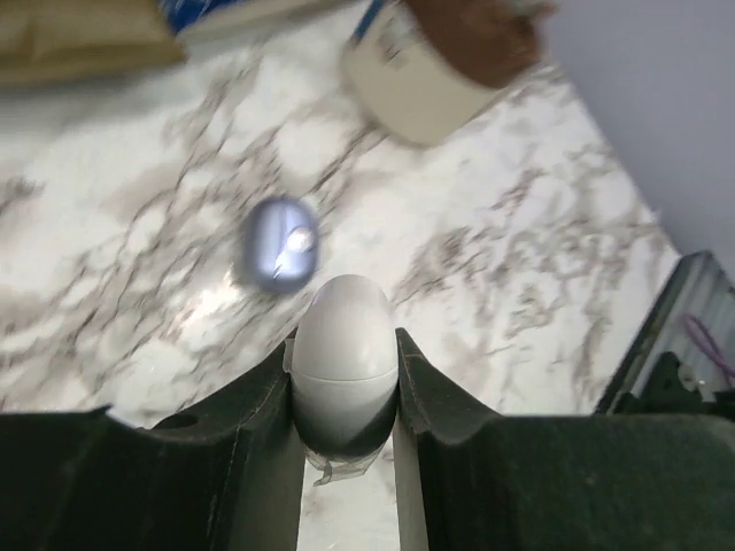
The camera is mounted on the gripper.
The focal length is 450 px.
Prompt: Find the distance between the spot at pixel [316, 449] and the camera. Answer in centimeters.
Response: Roughly 9.7 centimeters.

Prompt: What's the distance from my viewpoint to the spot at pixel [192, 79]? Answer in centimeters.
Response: Roughly 30.3 centimeters.

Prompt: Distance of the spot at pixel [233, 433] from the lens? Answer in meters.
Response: Roughly 0.066 meters.

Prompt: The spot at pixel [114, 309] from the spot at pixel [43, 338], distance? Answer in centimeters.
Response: Roughly 3.4 centimeters.

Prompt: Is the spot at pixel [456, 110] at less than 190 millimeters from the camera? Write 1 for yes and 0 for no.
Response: 0

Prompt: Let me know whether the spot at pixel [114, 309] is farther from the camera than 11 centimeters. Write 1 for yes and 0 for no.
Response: 1

